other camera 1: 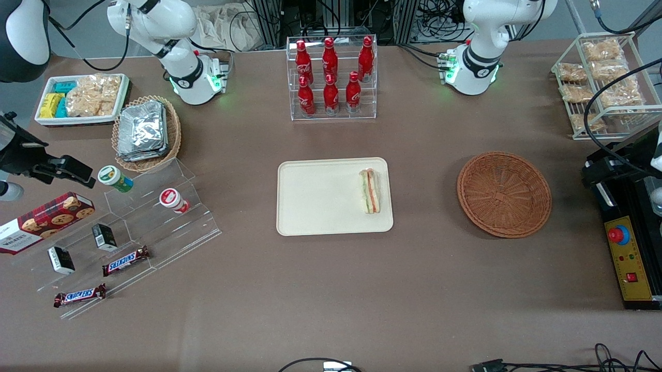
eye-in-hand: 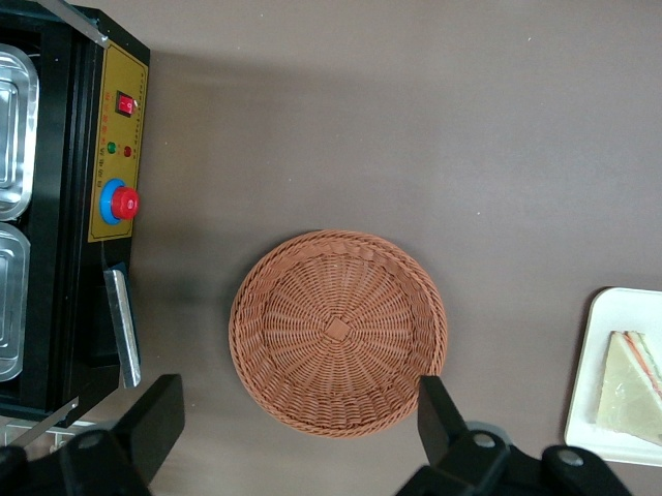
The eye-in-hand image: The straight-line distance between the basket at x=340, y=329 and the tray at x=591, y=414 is 39.7 cm.
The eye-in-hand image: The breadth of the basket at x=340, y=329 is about 28.9 cm.
